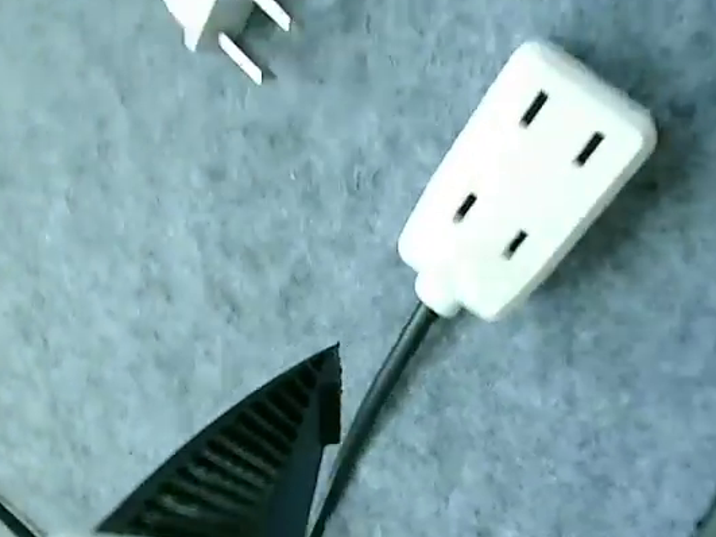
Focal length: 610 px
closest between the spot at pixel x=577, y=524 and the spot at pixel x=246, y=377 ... spot at pixel x=577, y=524
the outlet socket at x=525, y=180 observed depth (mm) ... 114
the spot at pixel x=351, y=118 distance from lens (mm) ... 142
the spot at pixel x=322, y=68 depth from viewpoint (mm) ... 141
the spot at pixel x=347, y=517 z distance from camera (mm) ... 184
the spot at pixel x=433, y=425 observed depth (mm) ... 162
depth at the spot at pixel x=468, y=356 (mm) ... 151
